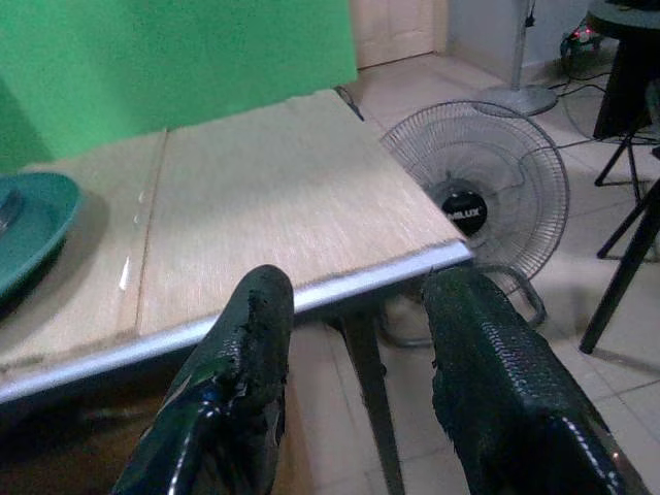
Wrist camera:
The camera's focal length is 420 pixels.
lens-to-surface at (301, 33) distance = 18.6 inches
distance the surface at (319, 218) to the surface at (319, 93) = 10.1 inches
real distance the surface at (301, 33) to the surface at (216, 357) = 18.9 inches
far object the surface at (319, 218) vs the surface at (116, 22) = the surface at (116, 22)
camera range to the surface at (216, 357) = 2.6 inches
depth at the surface at (73, 369) = 9.4 inches
